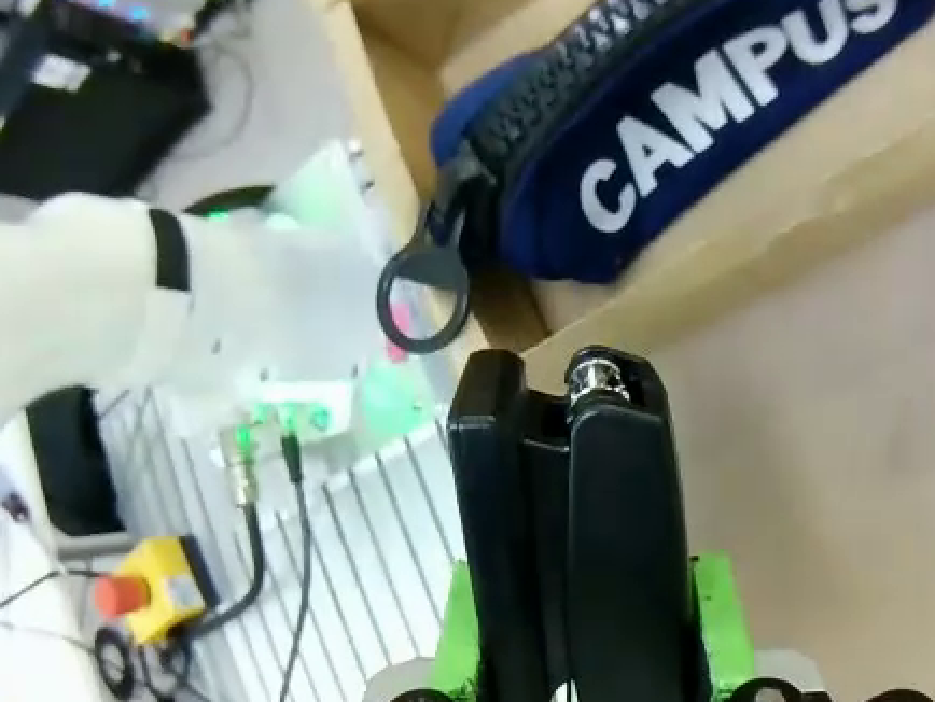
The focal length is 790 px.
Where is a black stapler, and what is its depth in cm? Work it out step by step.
Location: (602, 507)
Edges: (480, 623), (689, 593)
Apparent span = sqrt((689 - 480)^2 + (623 - 593)^2) = 211 px
Physical span ≈ 3.3 cm
Depth = focal length * physical span / apparent span = 790 * 3.3 / 211 = 12.4 cm
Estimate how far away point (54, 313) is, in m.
0.337
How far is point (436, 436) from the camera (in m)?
0.535
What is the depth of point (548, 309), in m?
0.339
